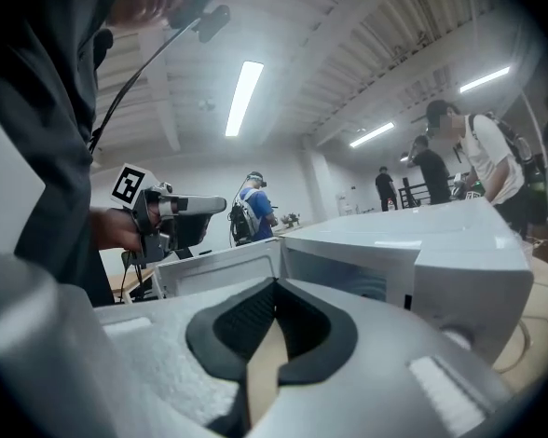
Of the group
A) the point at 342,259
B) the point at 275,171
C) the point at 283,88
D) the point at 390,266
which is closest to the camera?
the point at 390,266

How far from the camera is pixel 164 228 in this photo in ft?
0.642

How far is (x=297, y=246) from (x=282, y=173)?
2.902 meters

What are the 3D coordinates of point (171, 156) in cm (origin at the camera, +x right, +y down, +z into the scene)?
(-191.1, -114.3, 212.5)

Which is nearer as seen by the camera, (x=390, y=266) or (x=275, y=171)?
(x=390, y=266)

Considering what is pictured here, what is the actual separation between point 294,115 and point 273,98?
2.323ft

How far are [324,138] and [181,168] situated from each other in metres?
3.080

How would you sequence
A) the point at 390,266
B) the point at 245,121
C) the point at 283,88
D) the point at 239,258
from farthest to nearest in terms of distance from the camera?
the point at 245,121 → the point at 283,88 → the point at 239,258 → the point at 390,266

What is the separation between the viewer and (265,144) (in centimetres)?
287.8

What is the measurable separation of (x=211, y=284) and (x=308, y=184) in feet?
10.718

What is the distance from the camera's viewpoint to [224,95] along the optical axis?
1527 mm

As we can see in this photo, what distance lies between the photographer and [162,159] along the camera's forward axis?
2066 millimetres

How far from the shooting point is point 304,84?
154.6cm

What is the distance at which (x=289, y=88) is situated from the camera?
4.572 feet

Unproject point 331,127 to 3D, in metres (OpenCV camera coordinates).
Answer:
(1.241, -1.973, 2.570)

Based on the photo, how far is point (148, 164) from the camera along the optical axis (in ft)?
6.436

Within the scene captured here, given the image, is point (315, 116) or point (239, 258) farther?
point (315, 116)

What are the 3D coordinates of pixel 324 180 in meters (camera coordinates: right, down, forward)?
(1.221, -0.924, 3.195)

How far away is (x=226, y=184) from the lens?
2.539 m

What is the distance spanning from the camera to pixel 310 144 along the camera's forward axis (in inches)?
123.40

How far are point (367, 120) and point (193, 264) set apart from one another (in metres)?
4.230

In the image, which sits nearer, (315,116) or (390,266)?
(390,266)

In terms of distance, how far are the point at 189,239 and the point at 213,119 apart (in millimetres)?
2602
